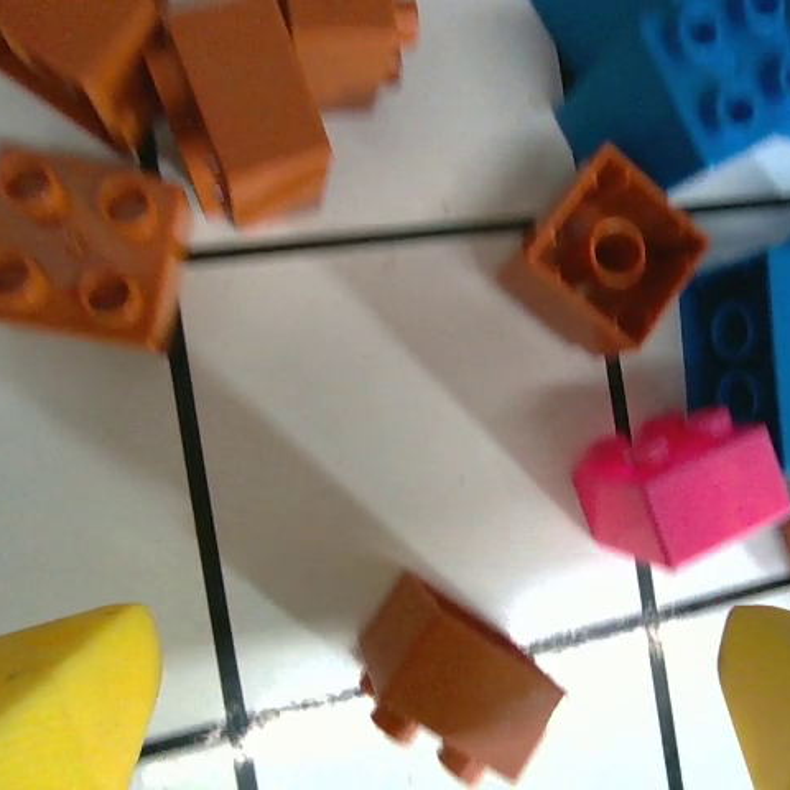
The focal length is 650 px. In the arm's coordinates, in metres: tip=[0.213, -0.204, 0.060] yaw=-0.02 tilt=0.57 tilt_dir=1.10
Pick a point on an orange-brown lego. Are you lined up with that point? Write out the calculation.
Orange-brown lego: pixel (443, 673)
Where the gripper would land: (371, 563)
Gap right in the image ≈ 0.007 m
Gap up in the image ≈ -0.014 m
Image right, in the arm's axes = (cos(yaw), sin(yaw)) = (cos(-0.02), sin(-0.02)) = (1.000, -0.020)
Image up, in the arm's axes = (-sin(yaw), cos(yaw)) = (0.020, 1.000)
Move = gap right × image right + gap up × image up = 0.007 × (1.000, -0.020) + (-0.014) × (0.020, 1.000) = (0.007, -0.014) m
Goal = tip + move = (0.213, -0.204) + (0.007, -0.014) = (0.220, -0.218) m
Length of the move = √(0.007² + (-0.014)²) = 0.016 m
Lined up (within 0.02 m)? 0.016 < 0.02, so yes
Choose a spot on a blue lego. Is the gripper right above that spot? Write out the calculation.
Blue lego: pixel (766, 316)
Where the gripper would land: (371, 563)
Gap right in the image ≈ 0.081 m
Gap up in the image ≈ 0.055 m
Image right, in the arm's axes = (cos(yaw), sin(yaw)) = (cos(-0.02), sin(-0.02)) = (1.000, -0.020)
Image up, in the arm's axes = (-sin(yaw), cos(yaw)) = (0.020, 1.000)
Move = gap right × image right + gap up × image up = 0.081 × (1.000, -0.020) + 0.055 × (0.020, 1.000) = (0.082, 0.053) m
Goal = tip + move = (0.213, -0.204) + (0.082, 0.053) = (0.295, -0.151) m
Length of the move = √(0.082² + 0.053²) = 0.098 m
Lined up (within 0.02 m)? 0.098 ≥ 0.02, so no
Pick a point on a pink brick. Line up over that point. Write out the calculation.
Pink brick: pixel (697, 484)
Where the gripper would land: (371, 563)
Gap right in the image ≈ 0.060 m
Gap up in the image ≈ 0.019 m
Image right, in the arm's axes = (cos(yaw), sin(yaw)) = (cos(-0.02), sin(-0.02)) = (1.000, -0.020)
Image up, in the arm's axes = (-sin(yaw), cos(yaw)) = (0.020, 1.000)
Move = gap right × image right + gap up × image up = 0.060 × (1.000, -0.020) + 0.019 × (0.020, 1.000) = (0.060, 0.018) m
Goal = tip + move = (0.213, -0.204) + (0.060, 0.018) = (0.273, -0.186) m
Length of the move = √(0.060² + 0.018²) = 0.063 m
Lined up before the move (within 0.02 m)? 0.063 ≥ 0.02, so no
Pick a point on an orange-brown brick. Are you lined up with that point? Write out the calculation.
Orange-brown brick: pixel (601, 267)
Where the gripper would land: (371, 563)
Gap right in the image ≈ 0.044 m
Gap up in the image ≈ 0.064 m
Image right, in the arm's axes = (cos(yaw), sin(yaw)) = (cos(-0.02), sin(-0.02)) = (1.000, -0.020)
Image up, in the arm's axes = (-sin(yaw), cos(yaw)) = (0.020, 1.000)
Move = gap right × image right + gap up × image up = 0.044 × (1.000, -0.020) + 0.064 × (0.020, 1.000) = (0.045, 0.063) m
Goal = tip + move = (0.213, -0.204) + (0.045, 0.063) = (0.258, -0.141) m
Length of the move = √(0.045² + 0.063²) = 0.077 m
Lined up (within 0.02 m)? 0.077 ≥ 0.02, so no
